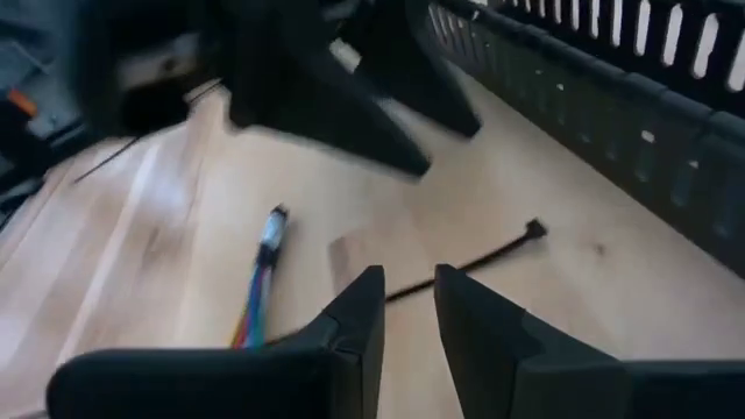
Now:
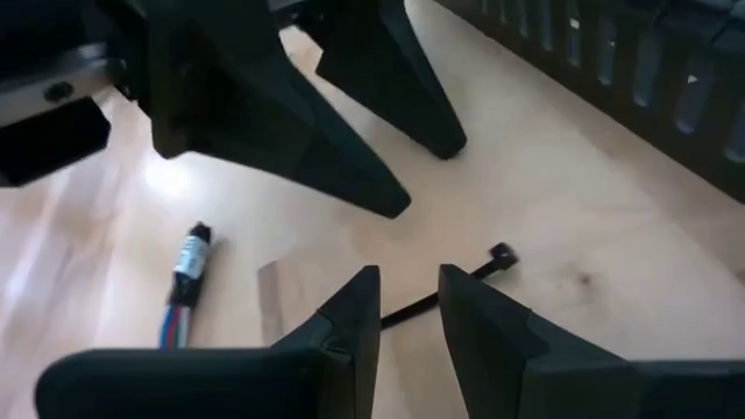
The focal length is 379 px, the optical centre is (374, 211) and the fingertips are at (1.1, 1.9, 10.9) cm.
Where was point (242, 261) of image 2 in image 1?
[316, 237]
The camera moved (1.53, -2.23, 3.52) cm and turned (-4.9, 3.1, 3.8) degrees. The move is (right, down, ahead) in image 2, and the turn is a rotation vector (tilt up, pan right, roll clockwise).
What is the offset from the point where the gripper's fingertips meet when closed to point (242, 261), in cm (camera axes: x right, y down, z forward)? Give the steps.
Match in image 1: (316, 237)
Lens distortion: small
Corrected for the turn = (316, 237) rotated by (4.9, -3.1, -3.8) degrees = (296, 209)
Disparity in x = 296 - 242 = 54 px
Pixels from centre = 296 - 374 = -78 px
Depth = (focal length · move right - pixels from centre · move ahead) / disparity = (379 · 1.53 - (-78) · 3.52) / 54 = (579.87 - (-274.56)) / 54 = 854.43 / 54 = 15.8 cm
Right of the camera = (x - centre x) · depth / focal length = (242 - 374) · 15.8 / 379 = -5.5 cm
Down from the camera = (y - centre y) · depth / focal length = (261 - 211) · 15.8 / 379 = 2.1 cm
Offset = (right, down, depth) - fingertips = (-5.5, 2.1, 15.8) - (1.1, 1.9, 10.9) = (-6.6, 0.2, 4.9) cm
Between the fingers? no
